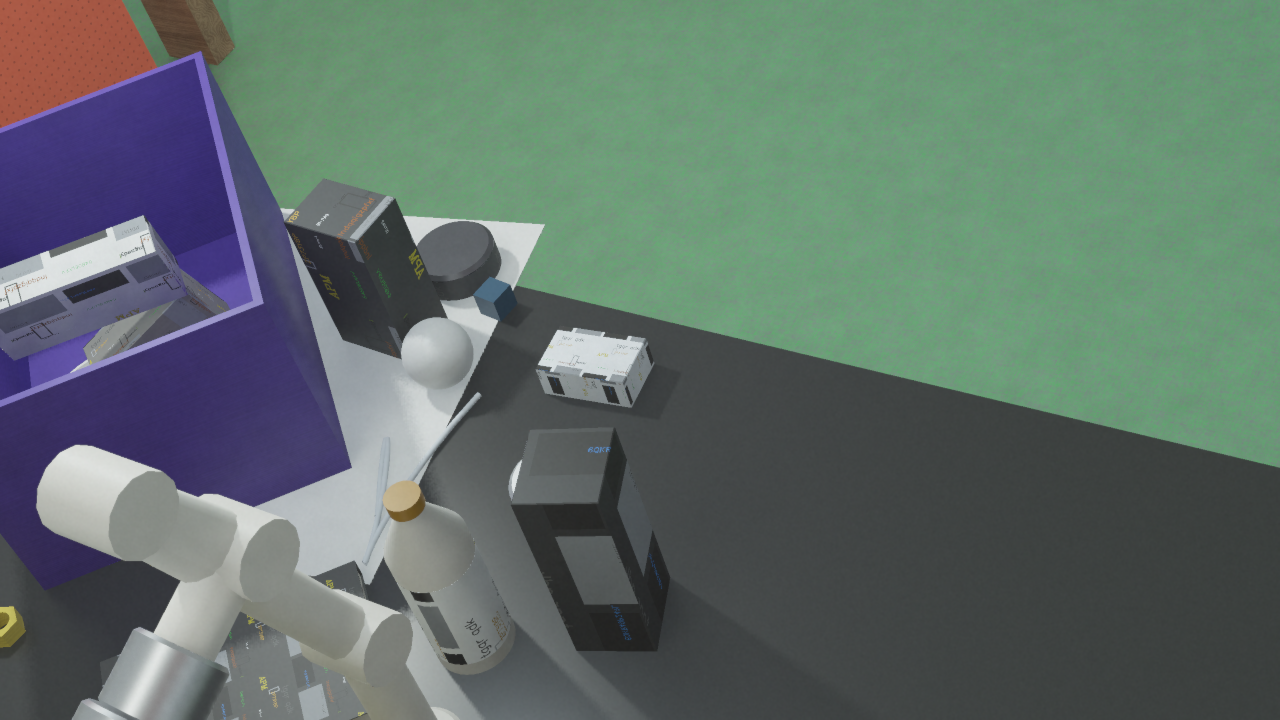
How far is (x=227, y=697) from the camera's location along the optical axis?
1.544m

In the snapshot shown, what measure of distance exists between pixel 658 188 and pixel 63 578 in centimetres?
166.6

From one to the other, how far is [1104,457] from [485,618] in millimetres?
522

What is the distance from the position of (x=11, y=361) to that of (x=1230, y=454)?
1592 millimetres

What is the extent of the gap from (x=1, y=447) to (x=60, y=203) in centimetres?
40.1

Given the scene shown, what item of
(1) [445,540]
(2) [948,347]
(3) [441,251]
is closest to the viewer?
(1) [445,540]

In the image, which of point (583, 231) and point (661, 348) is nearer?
point (661, 348)

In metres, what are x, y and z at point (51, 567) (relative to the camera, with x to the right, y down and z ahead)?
(-0.532, 0.188, 1.687)

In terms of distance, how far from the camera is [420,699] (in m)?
1.404

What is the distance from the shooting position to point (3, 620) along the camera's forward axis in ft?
5.524

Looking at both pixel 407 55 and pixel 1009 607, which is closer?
pixel 1009 607

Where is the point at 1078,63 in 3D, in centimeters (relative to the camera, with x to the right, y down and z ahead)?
(74.3, -50.2, 316.0)

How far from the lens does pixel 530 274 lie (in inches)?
122.77

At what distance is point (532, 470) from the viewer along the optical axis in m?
1.401

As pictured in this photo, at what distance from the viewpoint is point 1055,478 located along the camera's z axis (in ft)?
5.014

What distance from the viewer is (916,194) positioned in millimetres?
3034

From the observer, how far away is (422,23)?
369.1 cm
